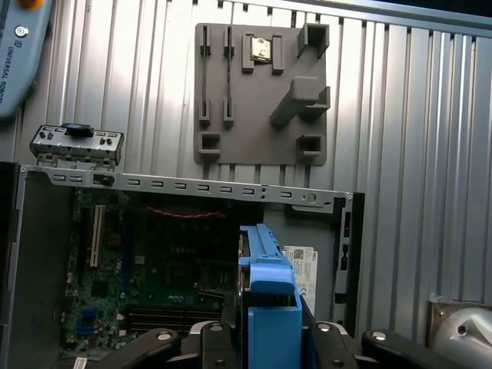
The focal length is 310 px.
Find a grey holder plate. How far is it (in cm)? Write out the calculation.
Pixel: (260, 111)
Opposite edges: (262, 27), (262, 164)
Apparent size = 164 − 27 = 137 px
Real size ≈ 21.5 cm
Depth = focal length × real size ÷ apparent size = 310 × 21.5 ÷ 137 = 48.6 cm
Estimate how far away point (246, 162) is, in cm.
47.0
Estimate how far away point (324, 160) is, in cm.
48.4
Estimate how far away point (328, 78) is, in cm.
49.5
